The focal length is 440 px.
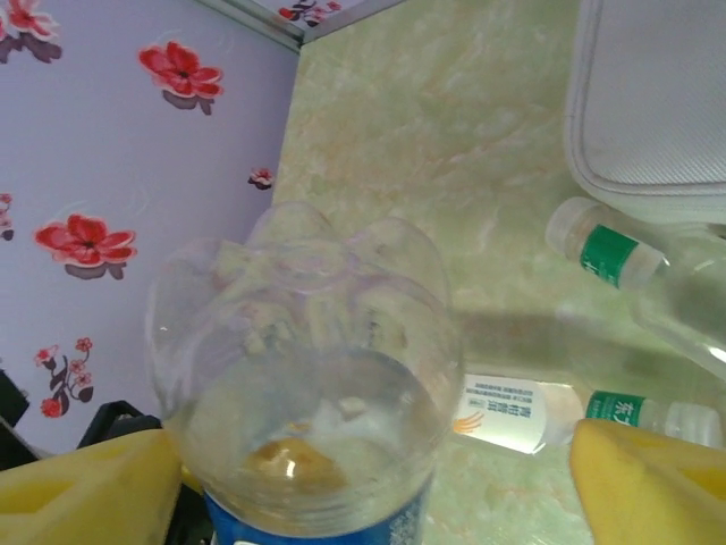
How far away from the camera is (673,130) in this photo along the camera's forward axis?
201 millimetres

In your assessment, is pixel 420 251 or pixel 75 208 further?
pixel 75 208

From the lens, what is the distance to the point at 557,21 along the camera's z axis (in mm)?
352

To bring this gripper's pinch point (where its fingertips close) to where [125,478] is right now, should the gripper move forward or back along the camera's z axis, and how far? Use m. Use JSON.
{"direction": "back", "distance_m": 0.019}

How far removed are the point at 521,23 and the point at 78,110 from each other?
53.7 centimetres

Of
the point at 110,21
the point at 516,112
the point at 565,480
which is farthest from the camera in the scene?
the point at 110,21

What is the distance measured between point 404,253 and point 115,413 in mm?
313

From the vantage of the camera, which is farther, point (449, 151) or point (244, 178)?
point (244, 178)

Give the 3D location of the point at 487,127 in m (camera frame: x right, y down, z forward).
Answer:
(0.108, -0.130, 0.393)

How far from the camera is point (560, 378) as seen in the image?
31.7 cm

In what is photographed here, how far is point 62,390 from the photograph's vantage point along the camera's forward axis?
0.605 metres

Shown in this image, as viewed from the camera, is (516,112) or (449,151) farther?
(449,151)

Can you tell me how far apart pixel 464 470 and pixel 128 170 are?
56.9 centimetres

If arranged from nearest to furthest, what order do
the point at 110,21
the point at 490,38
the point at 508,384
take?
the point at 508,384, the point at 490,38, the point at 110,21

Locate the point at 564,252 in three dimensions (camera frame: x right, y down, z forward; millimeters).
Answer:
(129, -13, 287)

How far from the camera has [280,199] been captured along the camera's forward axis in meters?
0.653

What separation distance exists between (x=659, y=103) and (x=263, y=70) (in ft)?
2.063

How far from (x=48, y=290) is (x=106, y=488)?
0.632 meters

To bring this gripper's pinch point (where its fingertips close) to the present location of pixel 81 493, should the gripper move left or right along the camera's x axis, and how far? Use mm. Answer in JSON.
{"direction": "left", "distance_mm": 44}

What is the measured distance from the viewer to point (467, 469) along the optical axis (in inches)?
14.36

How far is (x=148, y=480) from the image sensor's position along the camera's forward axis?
0.265ft

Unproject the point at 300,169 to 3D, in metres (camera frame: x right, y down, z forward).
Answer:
(-0.094, -0.146, 0.625)

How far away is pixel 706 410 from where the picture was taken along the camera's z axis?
23.0cm

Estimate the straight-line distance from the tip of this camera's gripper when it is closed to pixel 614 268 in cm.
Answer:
21.8

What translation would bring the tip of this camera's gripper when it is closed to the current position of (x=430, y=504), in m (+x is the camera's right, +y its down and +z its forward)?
(0.055, 0.168, 0.296)

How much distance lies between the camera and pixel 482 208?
0.386 meters

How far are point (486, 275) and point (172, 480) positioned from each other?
0.321 m
